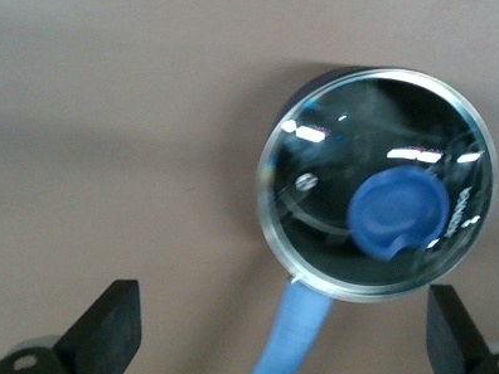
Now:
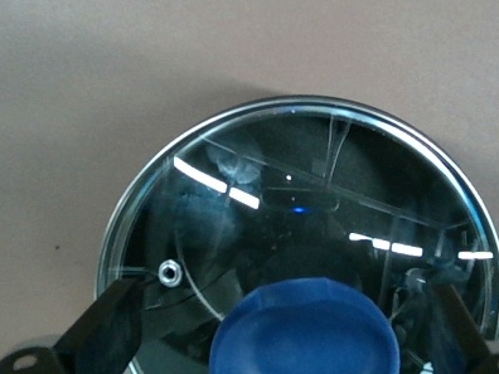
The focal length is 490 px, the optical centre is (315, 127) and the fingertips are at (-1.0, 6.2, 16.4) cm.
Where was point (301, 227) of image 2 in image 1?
[372, 149]
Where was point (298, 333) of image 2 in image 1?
[393, 198]
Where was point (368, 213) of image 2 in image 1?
[405, 134]
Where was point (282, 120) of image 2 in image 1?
[351, 84]
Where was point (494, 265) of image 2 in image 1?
[486, 159]
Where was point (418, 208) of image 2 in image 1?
[434, 130]
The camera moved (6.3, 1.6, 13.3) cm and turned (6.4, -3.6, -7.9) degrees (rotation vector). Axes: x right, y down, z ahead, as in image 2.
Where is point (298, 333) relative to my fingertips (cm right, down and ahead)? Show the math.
Match in image 1: (393, 198)
Lens distortion: small
Corrected for the turn = (393, 198) rotated by (-6.4, 3.6, 7.9) degrees = (412, 269)
Shift in x = 412 - 298 = 114 px
Pixels from centre = 412 - 315 = 97 px
Depth = (focal length * move right - pixels from centre * move ahead) / shift = (490 * 6.3 - 97 * 13.3) / 114 = (3087 - 1290.1) / 114 = 1796.9 / 114 = 15.8 cm
Right of the camera = (x - centre x) * depth / focal length = (298 - 315) * 15.8 / 490 = -0.5 cm
Down from the camera = (y - centre y) * depth / focal length = (333 - 127) * 15.8 / 490 = 6.6 cm
From the fingertips = (right, down, depth) - fingertips = (-0.5, 6.6, 15.8) - (-1.0, 6.2, 16.4) = (0.5, 0.4, -0.6) cm
Between the fingers? yes
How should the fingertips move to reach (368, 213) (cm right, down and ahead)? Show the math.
Match in image 1: (405, 134)
Lens distortion: small
Corrected for the turn = (405, 134) rotated by (-6.4, 3.6, 7.9) degrees = (432, 204)
Shift in x = 432 - 368 = 64 px
Pixels from centre = 432 - 315 = 117 px
Depth = (focal length * move right - pixels from centre * move ahead) / shift = (490 * 6.3 - 117 * 13.3) / 64 = (3087 - 1556.1) / 64 = 1530.9 / 64 = 23.9 cm
Right of the camera = (x - centre x) * depth / focal length = (368 - 315) * 23.9 / 490 = 2.6 cm
Down from the camera = (y - centre y) * depth / focal length = (213 - 127) * 23.9 / 490 = 4.2 cm
From the fingertips = (right, down, depth) - fingertips = (2.6, 4.2, 23.9) - (-1.0, 6.2, 16.4) = (3.6, -2.0, 7.5) cm
Between the fingers? no
